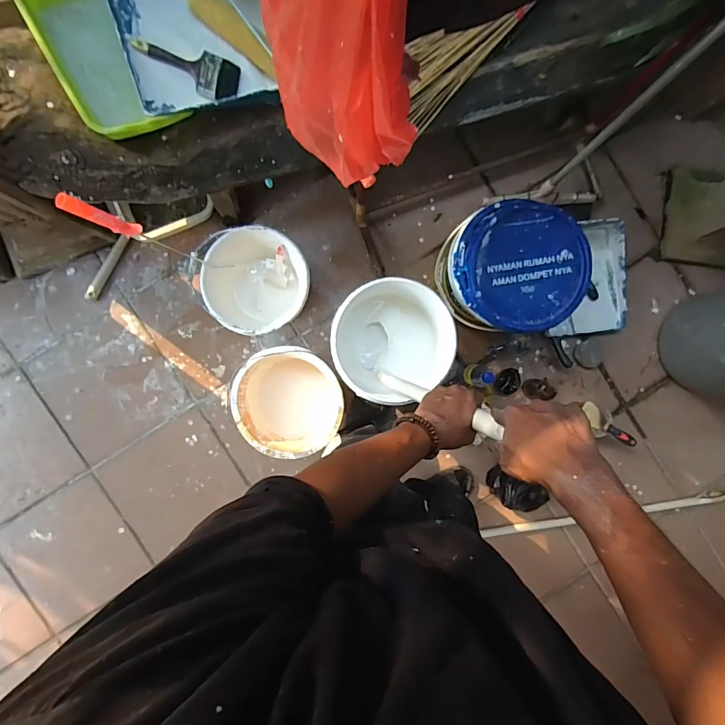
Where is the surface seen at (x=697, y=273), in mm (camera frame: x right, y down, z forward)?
(1082, -287, 1321)

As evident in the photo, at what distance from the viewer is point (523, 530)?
1.302 metres

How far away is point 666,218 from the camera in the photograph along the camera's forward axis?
133.6cm

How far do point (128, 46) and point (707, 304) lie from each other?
63.00 inches

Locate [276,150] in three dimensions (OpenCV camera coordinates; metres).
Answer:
(-0.212, -0.525, 1.010)

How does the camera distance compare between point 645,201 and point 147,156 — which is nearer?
point 147,156

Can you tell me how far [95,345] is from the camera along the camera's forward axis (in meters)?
1.280

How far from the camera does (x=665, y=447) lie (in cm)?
134.3

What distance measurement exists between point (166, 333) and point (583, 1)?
1.446 m

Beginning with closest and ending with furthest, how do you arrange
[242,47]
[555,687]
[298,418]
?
[555,687]
[242,47]
[298,418]

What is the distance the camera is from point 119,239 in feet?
4.125

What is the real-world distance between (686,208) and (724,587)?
1240 millimetres

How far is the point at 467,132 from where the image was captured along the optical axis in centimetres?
132.3

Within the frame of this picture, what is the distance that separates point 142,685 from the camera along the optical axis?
148 millimetres

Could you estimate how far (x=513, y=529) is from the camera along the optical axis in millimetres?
1317

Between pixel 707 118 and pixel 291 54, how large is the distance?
1.545 meters

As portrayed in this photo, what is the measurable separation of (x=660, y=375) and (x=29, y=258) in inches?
78.32

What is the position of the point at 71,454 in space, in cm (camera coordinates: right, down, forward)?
(-93.1, 29.3, 130.6)

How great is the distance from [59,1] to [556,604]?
1.933 metres

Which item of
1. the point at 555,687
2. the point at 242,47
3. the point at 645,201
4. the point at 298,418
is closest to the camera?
the point at 555,687

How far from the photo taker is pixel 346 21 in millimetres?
435

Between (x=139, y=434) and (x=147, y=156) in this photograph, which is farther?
(x=139, y=434)

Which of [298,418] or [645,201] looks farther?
[645,201]
